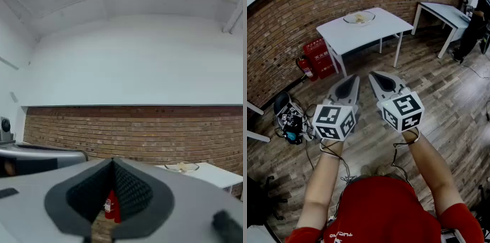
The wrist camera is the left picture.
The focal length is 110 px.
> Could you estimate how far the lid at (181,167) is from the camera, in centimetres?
Around 96.5 centimetres.
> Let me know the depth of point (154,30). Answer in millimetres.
I'd estimate 1301 millimetres.
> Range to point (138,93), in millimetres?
Point (138,93) sits about 1248 millimetres away.
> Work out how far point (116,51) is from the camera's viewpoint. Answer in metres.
Estimated at 1.349 metres.
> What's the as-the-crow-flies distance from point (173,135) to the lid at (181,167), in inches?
It's about 16.6 inches.
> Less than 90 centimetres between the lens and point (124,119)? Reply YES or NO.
NO.
